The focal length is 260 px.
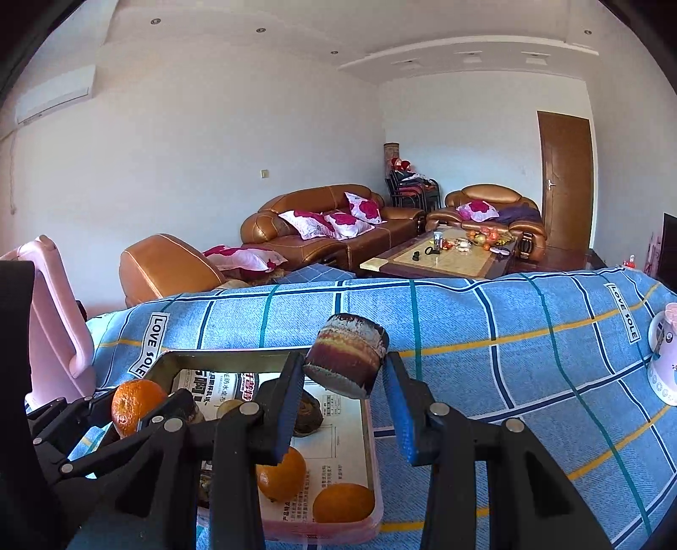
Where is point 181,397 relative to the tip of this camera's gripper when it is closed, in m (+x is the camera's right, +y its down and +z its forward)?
(-0.100, 0.030, 0.000)

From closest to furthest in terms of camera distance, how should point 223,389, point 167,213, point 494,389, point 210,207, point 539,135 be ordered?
point 494,389
point 223,389
point 167,213
point 210,207
point 539,135

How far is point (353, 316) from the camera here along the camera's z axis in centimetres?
11.8

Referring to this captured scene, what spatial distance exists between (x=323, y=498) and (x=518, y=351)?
22.0 centimetres

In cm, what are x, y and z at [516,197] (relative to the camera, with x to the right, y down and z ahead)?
(238.4, -127.3, 278.7)

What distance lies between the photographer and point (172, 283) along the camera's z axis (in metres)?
0.832

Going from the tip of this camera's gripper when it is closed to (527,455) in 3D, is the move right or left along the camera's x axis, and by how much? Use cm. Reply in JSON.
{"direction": "right", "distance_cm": 5.3}

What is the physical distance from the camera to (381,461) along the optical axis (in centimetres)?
15.5

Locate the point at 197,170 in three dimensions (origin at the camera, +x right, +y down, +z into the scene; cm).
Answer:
(-127.2, -106.6, 186.5)

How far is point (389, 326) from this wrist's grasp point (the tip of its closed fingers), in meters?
0.128

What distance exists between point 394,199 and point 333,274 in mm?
2795

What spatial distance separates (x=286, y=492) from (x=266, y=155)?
2.832 m

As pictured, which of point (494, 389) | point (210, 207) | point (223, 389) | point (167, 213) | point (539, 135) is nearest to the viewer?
point (494, 389)

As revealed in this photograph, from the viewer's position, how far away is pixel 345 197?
2.961 meters

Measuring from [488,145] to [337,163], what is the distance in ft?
7.613

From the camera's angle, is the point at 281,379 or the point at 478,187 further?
the point at 478,187

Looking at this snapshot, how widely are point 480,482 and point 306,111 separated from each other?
3.439 m

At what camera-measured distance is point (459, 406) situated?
0.186 m

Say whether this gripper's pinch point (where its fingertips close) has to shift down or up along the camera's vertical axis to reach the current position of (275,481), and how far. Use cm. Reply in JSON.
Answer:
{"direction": "down", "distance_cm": 7.8}

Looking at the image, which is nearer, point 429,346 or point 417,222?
point 429,346

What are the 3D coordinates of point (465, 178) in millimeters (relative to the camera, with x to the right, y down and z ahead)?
(1902, -1732, 3414)

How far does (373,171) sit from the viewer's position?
148.45 inches

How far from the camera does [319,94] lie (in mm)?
2668

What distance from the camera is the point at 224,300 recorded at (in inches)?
11.45

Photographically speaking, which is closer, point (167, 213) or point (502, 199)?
point (167, 213)

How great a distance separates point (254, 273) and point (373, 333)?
125.4cm

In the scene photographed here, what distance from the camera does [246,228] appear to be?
230.3 cm
